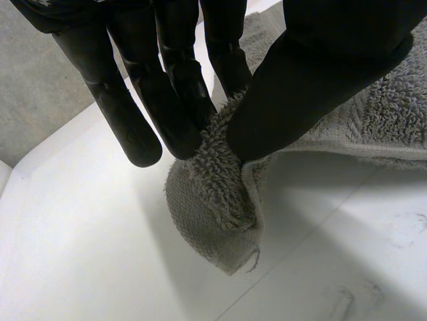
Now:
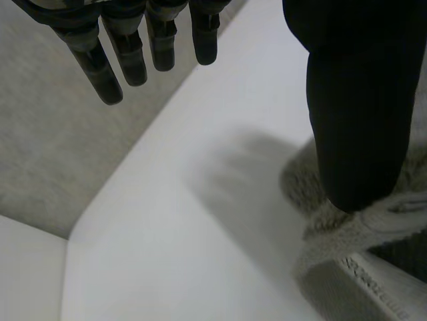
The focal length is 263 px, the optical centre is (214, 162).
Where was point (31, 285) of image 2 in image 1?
out of view
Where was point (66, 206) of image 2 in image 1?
[20, 135]
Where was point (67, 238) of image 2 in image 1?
[12, 167]
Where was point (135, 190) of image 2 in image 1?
[97, 122]
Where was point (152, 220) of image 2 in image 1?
[108, 139]
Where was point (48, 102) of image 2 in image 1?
[28, 24]
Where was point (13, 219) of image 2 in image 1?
out of view
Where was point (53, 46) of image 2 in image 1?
out of view
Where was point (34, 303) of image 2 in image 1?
out of view
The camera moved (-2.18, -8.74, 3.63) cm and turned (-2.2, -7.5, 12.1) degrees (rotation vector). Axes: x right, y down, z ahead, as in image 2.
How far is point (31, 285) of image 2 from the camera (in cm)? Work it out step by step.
Match in image 1: out of view, so can't triangulate
Depth by eye ≈ 36.8 cm
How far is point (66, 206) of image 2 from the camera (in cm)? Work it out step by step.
Match in image 1: (20, 135)
Lens distortion: small
Without the rotation = (20, 135) rotated by (2.2, 7.5, -12.1) degrees = (66, 162)
Disparity in y = 162 − 206 = -44 px
Pixels from centre = 162 − 162 = 0 px
Depth = (focal length × move down − pixels from centre × move ahead) / disparity = (263 × (-8.74) − 0 × 3.63) / (-44) = (-2298.62 − 0) / (-44) = -2298.62 / (-44) = 52.2 cm
